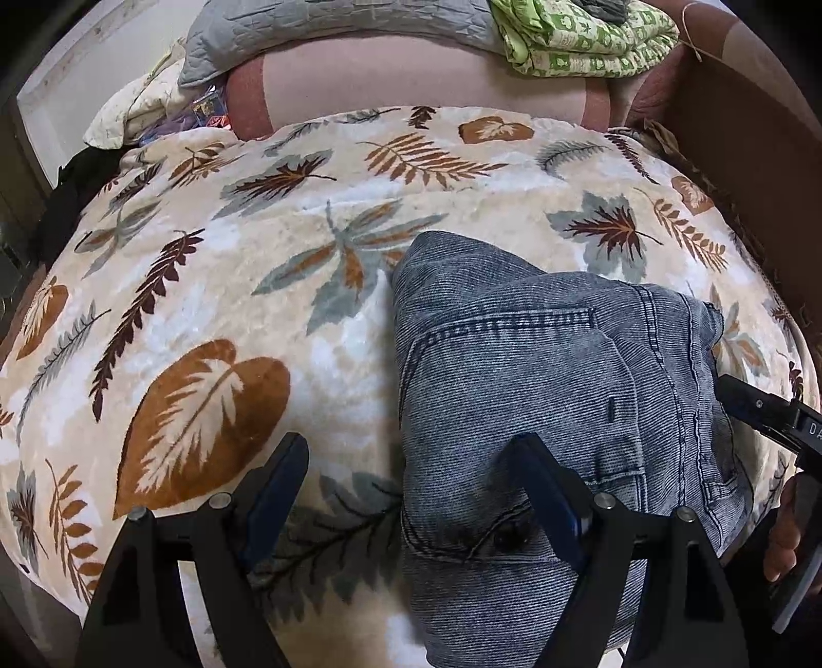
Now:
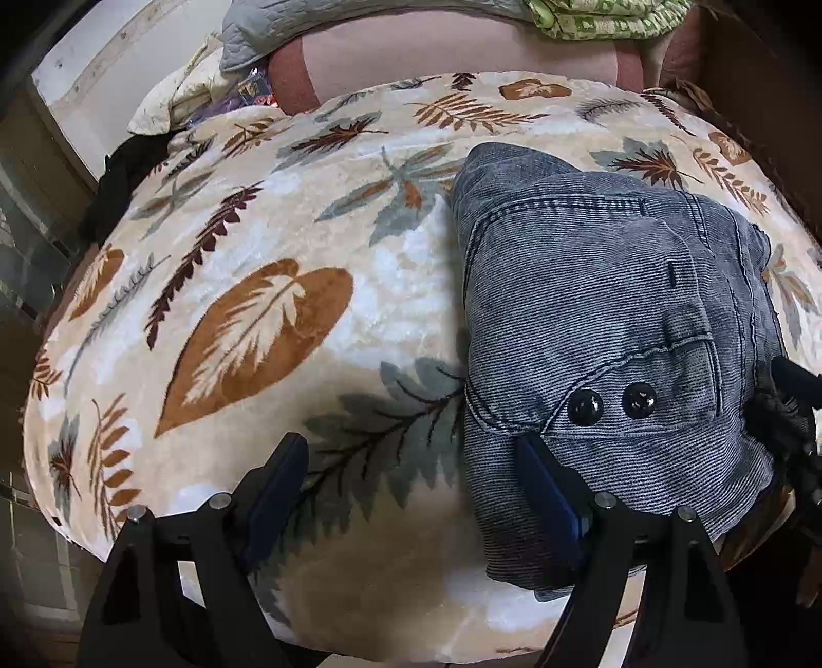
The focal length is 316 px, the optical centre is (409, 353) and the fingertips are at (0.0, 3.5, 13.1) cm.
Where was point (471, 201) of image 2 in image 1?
[411, 312]
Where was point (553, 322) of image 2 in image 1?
[483, 461]
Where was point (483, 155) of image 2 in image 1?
[430, 247]
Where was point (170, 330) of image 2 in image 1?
[114, 404]
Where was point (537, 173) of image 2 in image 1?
[484, 277]
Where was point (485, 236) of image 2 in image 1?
[422, 361]
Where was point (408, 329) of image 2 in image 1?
[344, 439]
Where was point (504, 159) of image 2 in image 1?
[451, 255]
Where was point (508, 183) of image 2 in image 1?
[453, 293]
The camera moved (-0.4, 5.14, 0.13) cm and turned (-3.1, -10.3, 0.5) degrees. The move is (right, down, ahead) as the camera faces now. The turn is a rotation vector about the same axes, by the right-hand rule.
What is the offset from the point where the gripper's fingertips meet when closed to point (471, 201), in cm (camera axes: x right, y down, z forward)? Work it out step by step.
Match in image 1: (411, 312)
Lens distortion: too large to triangulate
Depth ≈ 15.5 cm
Right of the camera ≈ 3.3 cm
Down from the camera ≈ -8.2 cm
Offset = (right, down, depth) - fingertips = (3.3, -8.2, 15.5) - (0.0, 3.5, 13.1) = (3.3, -11.7, 2.4) cm
Between the fingers? no
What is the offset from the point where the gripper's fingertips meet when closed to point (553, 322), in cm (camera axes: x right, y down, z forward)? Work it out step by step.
Match in image 1: (483, 461)
Lens distortion: too large to triangulate
Depth ≈ 11.2 cm
Right of the camera ≈ 5.5 cm
Down from the camera ≈ -1.2 cm
Offset = (right, down, depth) - fingertips = (5.5, -1.2, 11.2) - (0.0, 3.5, 13.1) = (5.5, -4.7, -1.9) cm
Between the fingers? no
